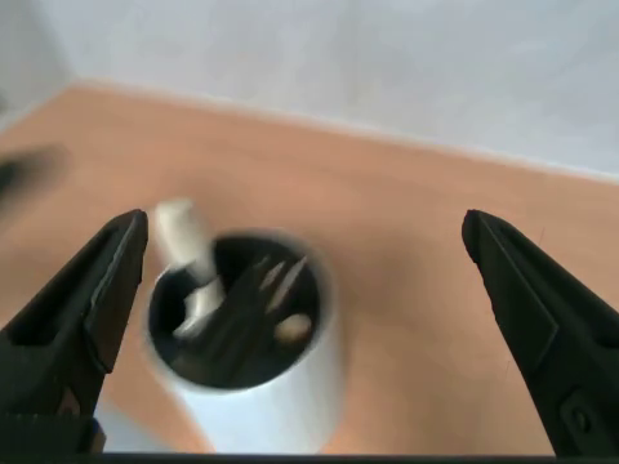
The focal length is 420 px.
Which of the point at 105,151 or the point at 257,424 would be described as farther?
the point at 105,151

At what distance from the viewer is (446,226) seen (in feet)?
2.099

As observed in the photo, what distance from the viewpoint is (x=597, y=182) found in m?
0.624

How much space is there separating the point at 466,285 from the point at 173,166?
1.946 feet

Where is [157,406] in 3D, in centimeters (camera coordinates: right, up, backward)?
(-17.9, -20.7, -47.9)

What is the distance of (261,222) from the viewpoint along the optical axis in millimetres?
649

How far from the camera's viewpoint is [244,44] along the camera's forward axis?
0.731m

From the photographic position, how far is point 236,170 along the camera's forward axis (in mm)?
801

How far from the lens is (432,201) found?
67.9 cm

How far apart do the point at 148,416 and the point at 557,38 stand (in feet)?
2.184

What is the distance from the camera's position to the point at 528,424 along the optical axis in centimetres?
43.6

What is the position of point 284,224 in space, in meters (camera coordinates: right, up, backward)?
(-0.041, 0.011, -0.674)

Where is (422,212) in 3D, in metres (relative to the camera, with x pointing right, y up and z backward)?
(0.175, 0.031, -0.665)

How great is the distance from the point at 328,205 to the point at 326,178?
0.072 meters

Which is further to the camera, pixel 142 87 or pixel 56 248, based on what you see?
pixel 142 87

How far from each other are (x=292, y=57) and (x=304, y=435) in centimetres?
58.8

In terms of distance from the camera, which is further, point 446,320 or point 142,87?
point 142,87

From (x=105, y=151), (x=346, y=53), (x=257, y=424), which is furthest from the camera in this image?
(x=105, y=151)

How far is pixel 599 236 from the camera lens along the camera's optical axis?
1.974 feet

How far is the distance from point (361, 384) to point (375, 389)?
0.65 inches

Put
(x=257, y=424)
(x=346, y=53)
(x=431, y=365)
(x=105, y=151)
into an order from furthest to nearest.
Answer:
1. (x=105, y=151)
2. (x=346, y=53)
3. (x=431, y=365)
4. (x=257, y=424)

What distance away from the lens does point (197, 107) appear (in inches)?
35.95

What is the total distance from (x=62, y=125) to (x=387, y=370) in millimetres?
1009
